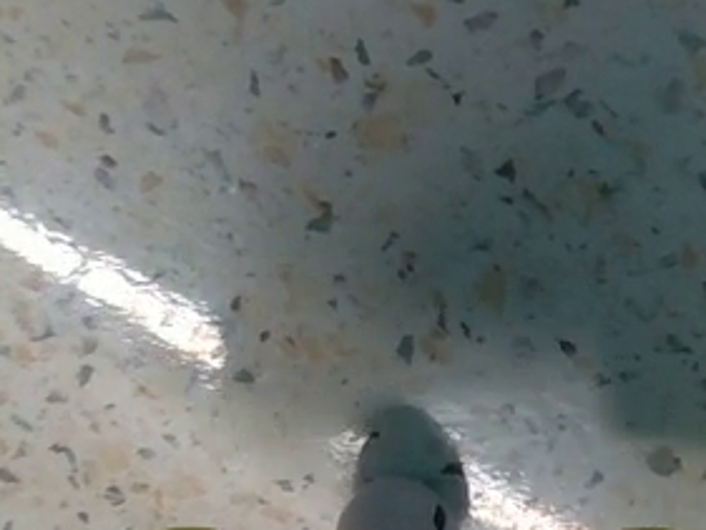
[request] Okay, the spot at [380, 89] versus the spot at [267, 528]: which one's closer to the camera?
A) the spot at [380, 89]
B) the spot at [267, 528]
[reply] A
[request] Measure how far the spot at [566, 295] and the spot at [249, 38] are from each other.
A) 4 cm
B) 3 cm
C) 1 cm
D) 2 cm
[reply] A
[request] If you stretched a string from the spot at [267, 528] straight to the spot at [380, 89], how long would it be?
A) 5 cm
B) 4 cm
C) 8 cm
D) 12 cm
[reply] A
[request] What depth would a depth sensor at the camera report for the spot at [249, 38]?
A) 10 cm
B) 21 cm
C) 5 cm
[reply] A
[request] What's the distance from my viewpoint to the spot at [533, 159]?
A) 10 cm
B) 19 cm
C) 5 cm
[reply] A
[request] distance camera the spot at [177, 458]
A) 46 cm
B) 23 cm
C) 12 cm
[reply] C
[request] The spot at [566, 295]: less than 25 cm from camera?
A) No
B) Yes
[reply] B
